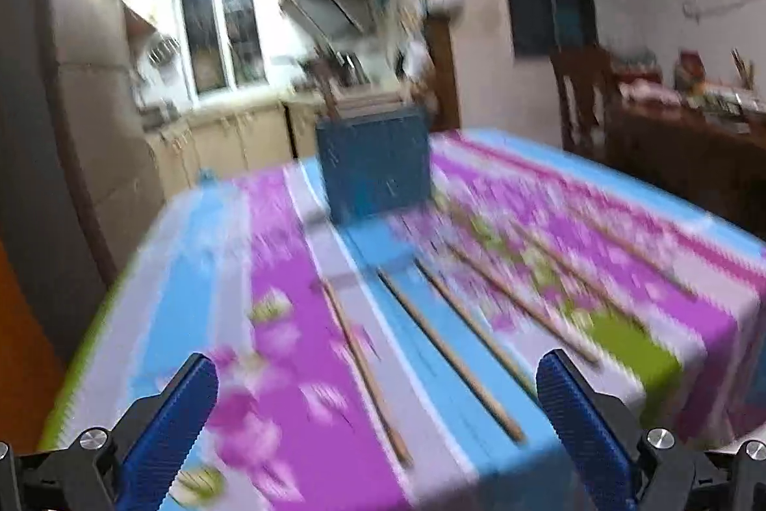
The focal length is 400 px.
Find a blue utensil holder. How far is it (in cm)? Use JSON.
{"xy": [375, 166], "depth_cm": 49.7}
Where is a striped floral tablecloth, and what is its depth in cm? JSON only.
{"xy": [312, 445], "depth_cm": 22.7}
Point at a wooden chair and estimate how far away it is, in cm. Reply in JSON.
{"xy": [578, 101], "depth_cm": 191.7}
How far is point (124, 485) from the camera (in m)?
0.053
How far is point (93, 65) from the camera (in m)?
0.830
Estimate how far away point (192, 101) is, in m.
3.217
